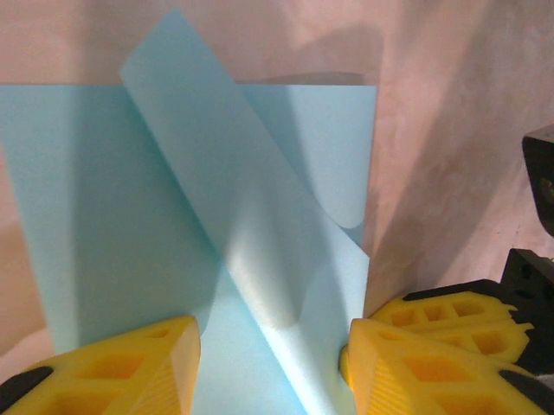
Find the distance between the spot at pixel (143, 143) and the camera. Report lengths in inches. Reply in plain English.
3.0 inches.
What's the difference between how far the spot at pixel (386, 322) is and how far the spot at pixel (33, 65) is from the camera? Report lengths in inches. Reply in plain English.
3.1 inches farther.
From where this photo was taken, how far away is the spot at pixel (238, 368)? Report lengths in inches. Reply in plain English.
Roughly 4.3 inches from the viewpoint.
